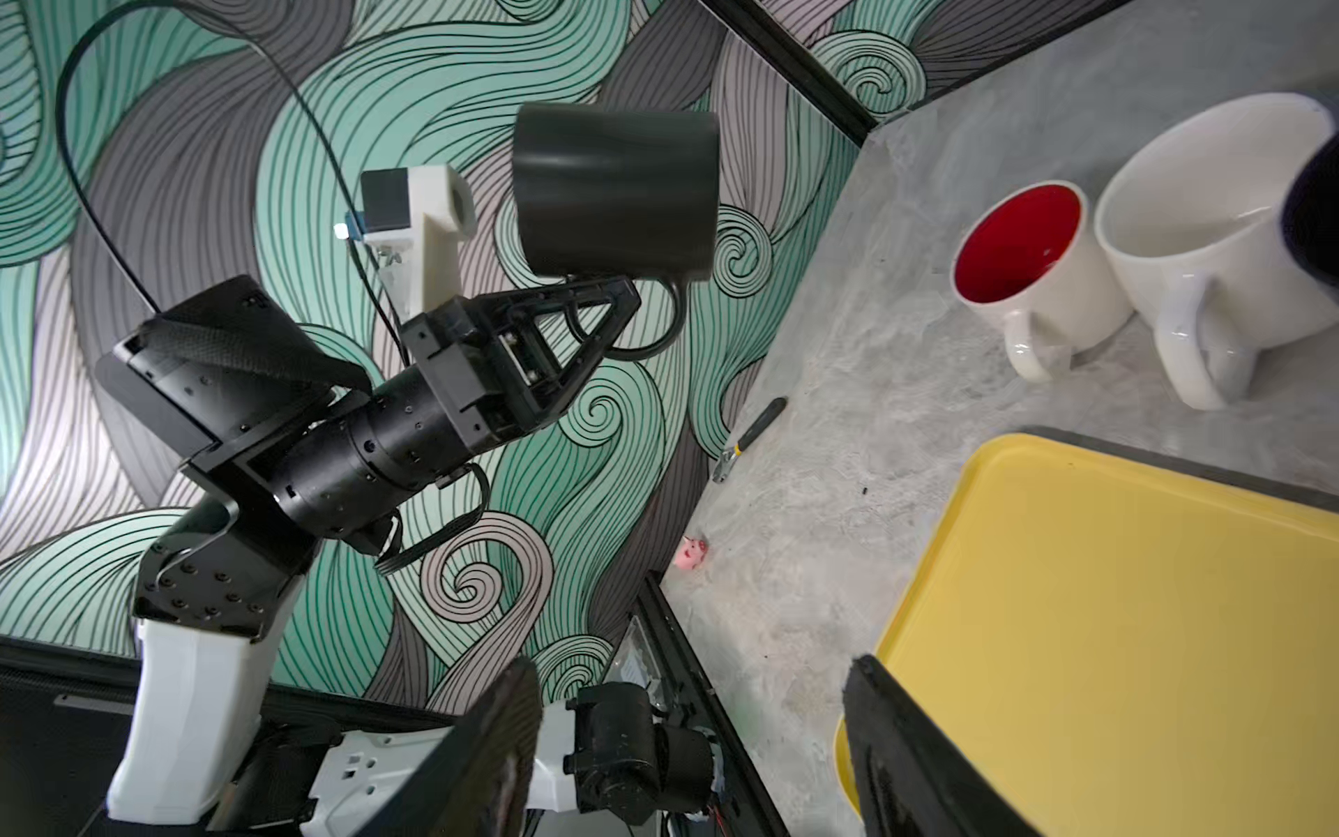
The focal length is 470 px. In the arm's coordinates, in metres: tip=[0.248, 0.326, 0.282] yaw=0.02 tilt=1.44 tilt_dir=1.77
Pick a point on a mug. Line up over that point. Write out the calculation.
Mug: at (616, 189)
Going straight down, the gripper lands: below the image
Offset right in the image ≈ 0.009 m
Offset up in the image ≈ 0.197 m
Image right, in the arm's axes = (cos(yaw), sin(yaw)) = (cos(0.02), sin(0.02)) = (1.000, 0.020)
Image up, in the arm's axes = (-sin(yaw), cos(yaw)) = (-0.020, 1.000)
Move = offset right * image right + offset up * image up = 0.009 * (1.000, 0.020) + 0.197 * (-0.020, 1.000) = (0.005, 0.197) m
New position = tip + move = (0.248, 0.326) + (0.005, 0.197) = (0.253, 0.523) m
Length of the move = sqrt(0.005^2 + 0.197^2) = 0.197 m
Lined up to begin with (within 0.02 m)? 0.197 >= 0.02, so no
